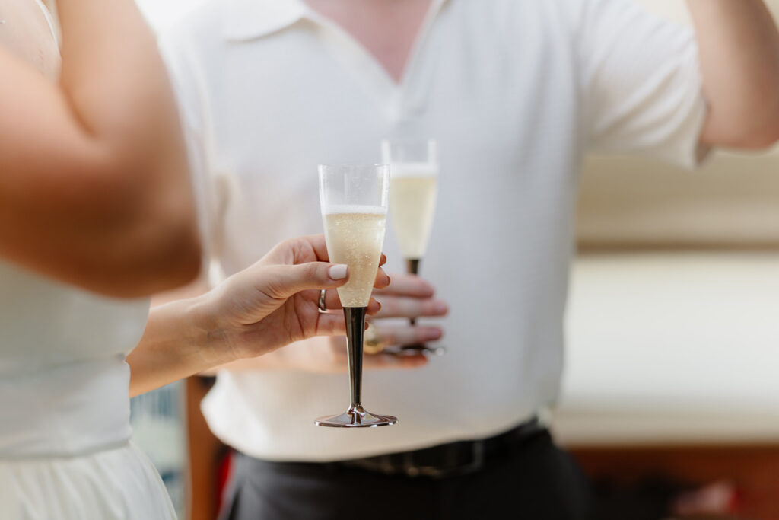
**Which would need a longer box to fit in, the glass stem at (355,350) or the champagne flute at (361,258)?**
The champagne flute, in real size.

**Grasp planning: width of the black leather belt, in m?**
Somewhere near 0.035 meters.

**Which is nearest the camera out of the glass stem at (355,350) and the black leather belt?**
Pretty sure it's the glass stem.

